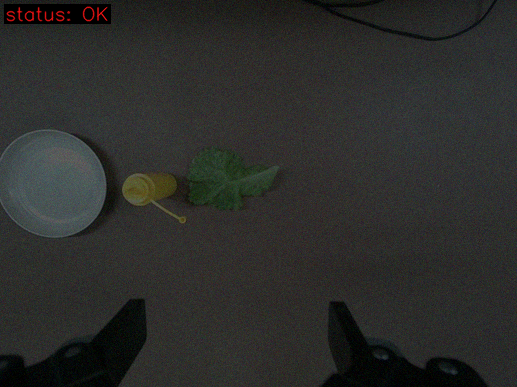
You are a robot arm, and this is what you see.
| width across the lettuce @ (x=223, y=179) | 0.142 meters. |
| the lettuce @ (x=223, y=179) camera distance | 0.572 meters. |
